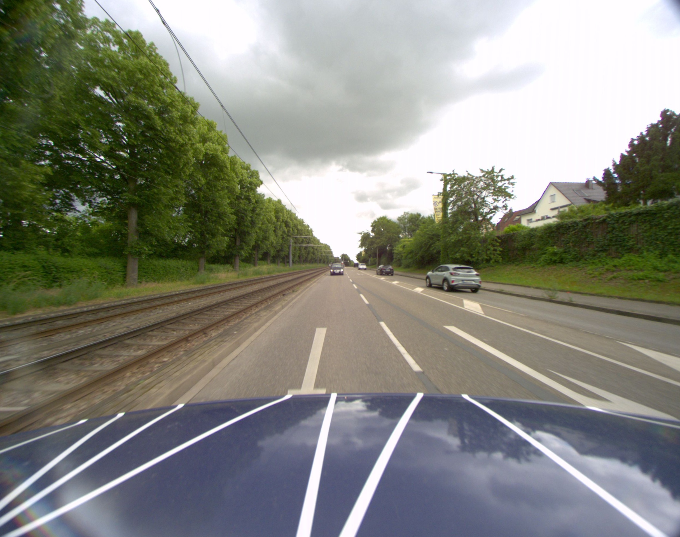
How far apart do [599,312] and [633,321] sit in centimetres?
98

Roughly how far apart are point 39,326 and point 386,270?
2917 cm

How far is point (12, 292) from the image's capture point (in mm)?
7926

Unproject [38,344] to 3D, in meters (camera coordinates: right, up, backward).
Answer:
(-6.88, -1.72, -5.66)

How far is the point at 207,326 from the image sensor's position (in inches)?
301

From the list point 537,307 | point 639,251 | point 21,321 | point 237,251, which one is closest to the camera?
point 21,321

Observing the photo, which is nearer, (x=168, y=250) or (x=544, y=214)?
(x=168, y=250)

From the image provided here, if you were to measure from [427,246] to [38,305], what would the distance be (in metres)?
32.1

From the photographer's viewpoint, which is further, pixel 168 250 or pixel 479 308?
pixel 168 250

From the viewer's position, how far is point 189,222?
70.3ft

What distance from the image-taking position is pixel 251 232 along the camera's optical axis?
1207 inches

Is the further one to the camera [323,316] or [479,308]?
[479,308]

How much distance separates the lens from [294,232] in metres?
54.7

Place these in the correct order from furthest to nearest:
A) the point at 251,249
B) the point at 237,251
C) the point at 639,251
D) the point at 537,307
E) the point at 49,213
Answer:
the point at 251,249, the point at 237,251, the point at 639,251, the point at 49,213, the point at 537,307

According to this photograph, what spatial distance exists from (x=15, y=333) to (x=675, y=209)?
24.7m

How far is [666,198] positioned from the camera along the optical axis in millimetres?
19867

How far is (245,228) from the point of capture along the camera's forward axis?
3049 cm

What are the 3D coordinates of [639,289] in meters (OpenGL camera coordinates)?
(12.81, -0.89, -11.21)

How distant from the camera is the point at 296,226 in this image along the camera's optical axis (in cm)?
5552

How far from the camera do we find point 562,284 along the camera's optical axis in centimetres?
1454

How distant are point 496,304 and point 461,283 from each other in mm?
1963

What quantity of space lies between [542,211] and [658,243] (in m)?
32.4

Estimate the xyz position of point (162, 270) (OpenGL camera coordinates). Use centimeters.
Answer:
(-1281, -15, -1807)
